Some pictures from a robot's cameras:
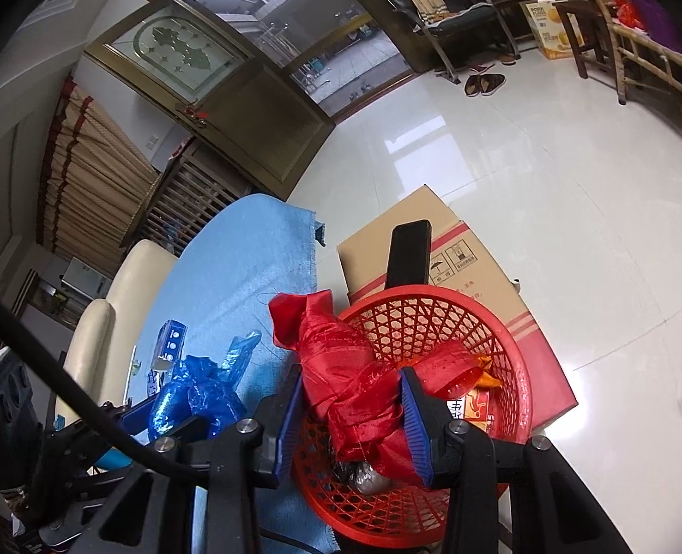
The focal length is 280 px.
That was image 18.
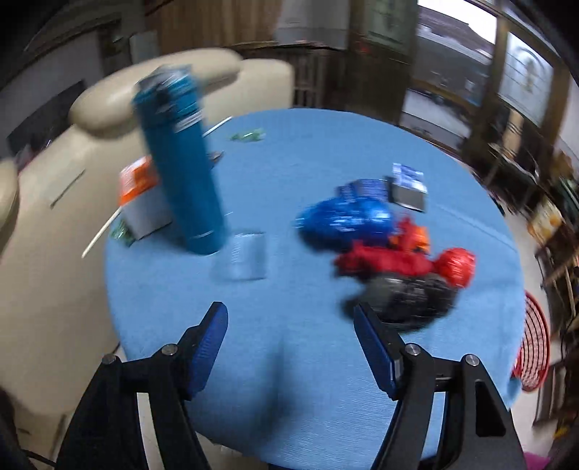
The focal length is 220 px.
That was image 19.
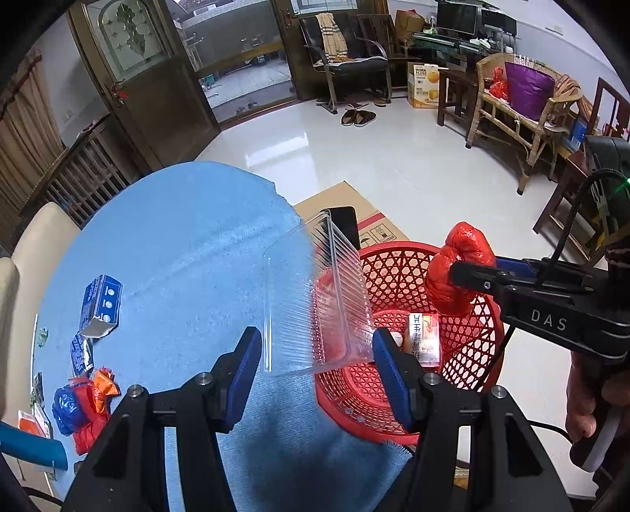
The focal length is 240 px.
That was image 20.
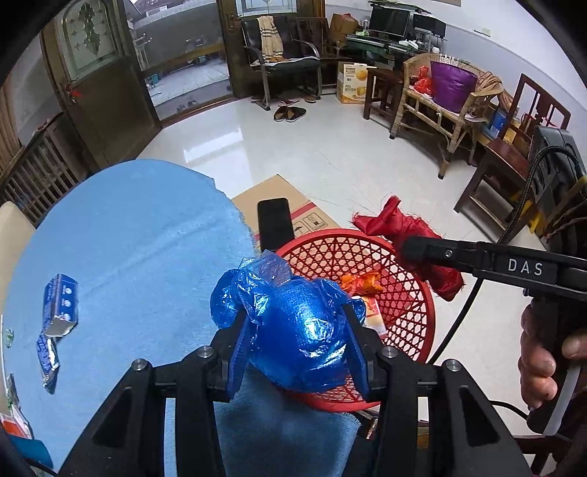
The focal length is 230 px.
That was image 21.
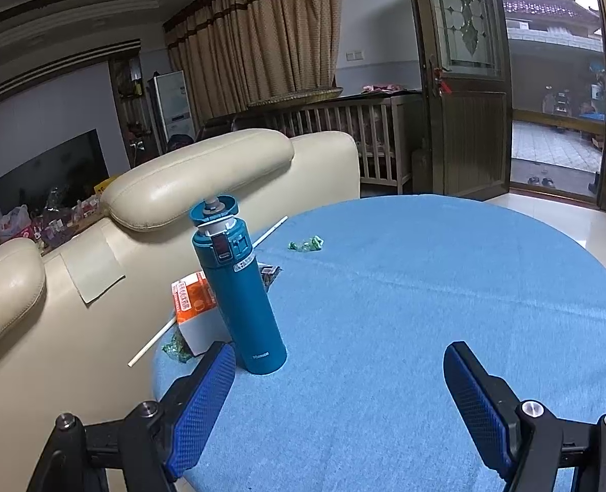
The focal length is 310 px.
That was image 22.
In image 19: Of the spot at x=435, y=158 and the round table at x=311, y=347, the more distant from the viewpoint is the spot at x=435, y=158.
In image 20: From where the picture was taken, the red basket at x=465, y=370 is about 0.255 m away.
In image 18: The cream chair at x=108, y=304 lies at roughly 0.789 m from the camera.
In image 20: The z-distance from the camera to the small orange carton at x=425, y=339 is 0.305 m.
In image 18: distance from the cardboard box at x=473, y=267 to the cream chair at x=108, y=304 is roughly 1.138 m
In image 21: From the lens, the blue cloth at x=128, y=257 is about 0.258 m away.
